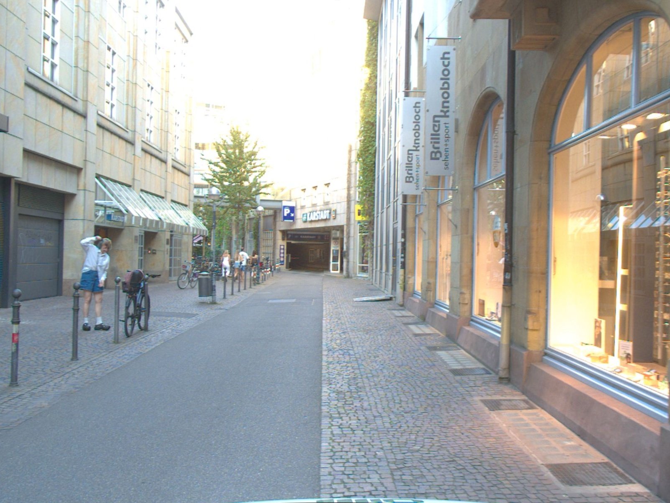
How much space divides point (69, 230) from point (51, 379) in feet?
45.8

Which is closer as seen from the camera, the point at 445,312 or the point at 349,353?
the point at 349,353

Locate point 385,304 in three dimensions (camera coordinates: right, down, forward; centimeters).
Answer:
(150, 150, 2026)

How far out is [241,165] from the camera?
130 feet

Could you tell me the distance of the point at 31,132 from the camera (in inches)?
689

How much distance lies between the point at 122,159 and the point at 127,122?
187 centimetres

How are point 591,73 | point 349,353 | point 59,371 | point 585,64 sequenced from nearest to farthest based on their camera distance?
1. point 585,64
2. point 591,73
3. point 59,371
4. point 349,353

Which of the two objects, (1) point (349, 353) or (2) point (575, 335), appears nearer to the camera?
(2) point (575, 335)

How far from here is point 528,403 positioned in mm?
6867

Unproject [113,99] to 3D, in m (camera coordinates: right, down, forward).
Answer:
(-8.12, -5.32, 24.75)

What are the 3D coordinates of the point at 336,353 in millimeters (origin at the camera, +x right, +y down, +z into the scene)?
(18, 1486, 10355)

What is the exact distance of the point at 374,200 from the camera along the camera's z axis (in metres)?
33.1

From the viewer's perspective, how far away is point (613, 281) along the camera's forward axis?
24.7 ft

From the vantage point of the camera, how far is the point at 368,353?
10343mm

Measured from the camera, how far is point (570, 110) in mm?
7343

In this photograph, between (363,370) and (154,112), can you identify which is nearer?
(363,370)

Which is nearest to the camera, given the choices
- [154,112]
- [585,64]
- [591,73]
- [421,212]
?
[585,64]

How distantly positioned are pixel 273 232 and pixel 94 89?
37729mm

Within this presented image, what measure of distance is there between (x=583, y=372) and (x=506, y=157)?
3755 mm

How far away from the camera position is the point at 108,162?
23556 mm

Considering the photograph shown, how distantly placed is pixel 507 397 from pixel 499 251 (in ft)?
14.9

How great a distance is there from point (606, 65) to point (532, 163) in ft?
4.07

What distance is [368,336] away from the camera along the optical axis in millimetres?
12375
